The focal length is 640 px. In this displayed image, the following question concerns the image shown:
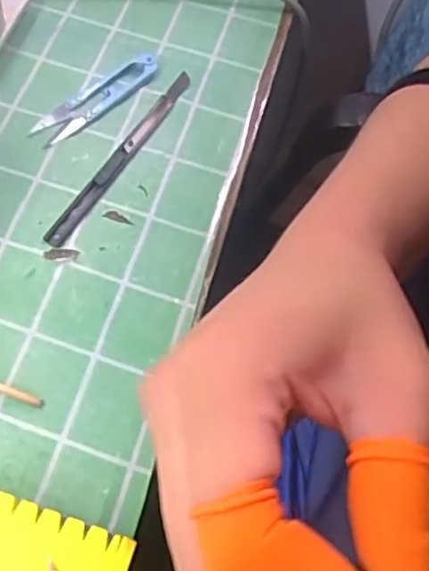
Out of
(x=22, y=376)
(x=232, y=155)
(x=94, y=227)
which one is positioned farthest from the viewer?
(x=232, y=155)

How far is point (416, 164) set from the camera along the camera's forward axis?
28.9 centimetres

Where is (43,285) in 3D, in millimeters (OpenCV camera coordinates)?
(-100, 0, 366)

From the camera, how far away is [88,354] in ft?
1.163

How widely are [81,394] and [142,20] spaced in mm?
285

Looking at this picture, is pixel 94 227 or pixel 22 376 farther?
pixel 94 227

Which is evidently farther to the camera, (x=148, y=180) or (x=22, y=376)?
(x=148, y=180)

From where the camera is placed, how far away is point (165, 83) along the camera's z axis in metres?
0.439

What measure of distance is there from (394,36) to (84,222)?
488 mm

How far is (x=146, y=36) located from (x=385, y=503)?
0.382 meters

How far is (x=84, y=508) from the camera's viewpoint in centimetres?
32.1

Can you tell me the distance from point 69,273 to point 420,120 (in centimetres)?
20.4

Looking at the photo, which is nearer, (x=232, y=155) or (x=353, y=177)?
(x=353, y=177)

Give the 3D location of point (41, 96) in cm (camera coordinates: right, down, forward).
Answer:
(-12.0, -13.1, 42.1)

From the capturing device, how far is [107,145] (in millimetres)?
414

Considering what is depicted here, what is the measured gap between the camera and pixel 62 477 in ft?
1.068

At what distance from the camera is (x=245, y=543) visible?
0.154m

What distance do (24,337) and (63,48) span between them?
22.1 centimetres

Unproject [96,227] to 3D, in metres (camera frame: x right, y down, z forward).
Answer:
(-0.073, -0.036, 0.387)

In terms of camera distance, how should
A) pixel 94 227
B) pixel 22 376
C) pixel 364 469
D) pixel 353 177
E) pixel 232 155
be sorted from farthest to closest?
pixel 232 155 → pixel 94 227 → pixel 22 376 → pixel 353 177 → pixel 364 469

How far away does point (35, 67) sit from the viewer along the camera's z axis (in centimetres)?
43.1

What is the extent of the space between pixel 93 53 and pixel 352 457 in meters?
0.356

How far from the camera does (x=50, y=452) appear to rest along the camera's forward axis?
329 millimetres
